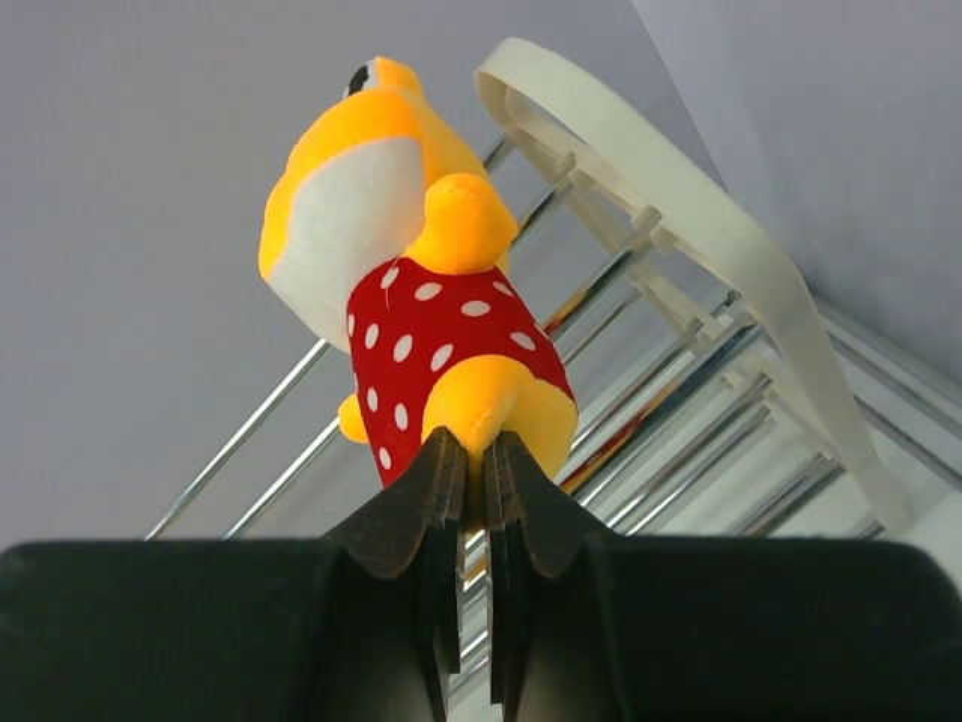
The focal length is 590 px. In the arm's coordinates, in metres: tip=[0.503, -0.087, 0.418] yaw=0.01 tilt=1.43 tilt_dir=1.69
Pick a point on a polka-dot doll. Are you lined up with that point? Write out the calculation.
Polka-dot doll: pixel (388, 226)
Going straight down, the gripper lands at: (466, 433)
Gap right in the picture ≈ -0.028 m
Gap up in the picture ≈ 0.079 m
Picture right, in the arm's axes = (cos(yaw), sin(yaw)) = (cos(0.01), sin(0.01)) = (1.000, 0.010)
Picture up, in the arm's axes = (-sin(yaw), cos(yaw)) = (-0.010, 1.000)
Move = gap right * picture right + gap up * picture up = -0.028 * (1.000, 0.010) + 0.079 * (-0.010, 1.000) = (-0.029, 0.079) m
Target = tip + move = (0.503, -0.087) + (-0.029, 0.079) = (0.474, -0.008) m
Distance to move = sqrt((-0.029)^2 + 0.079^2) = 0.084 m
Lined up (within 0.02 m)? 0.084 >= 0.02, so no
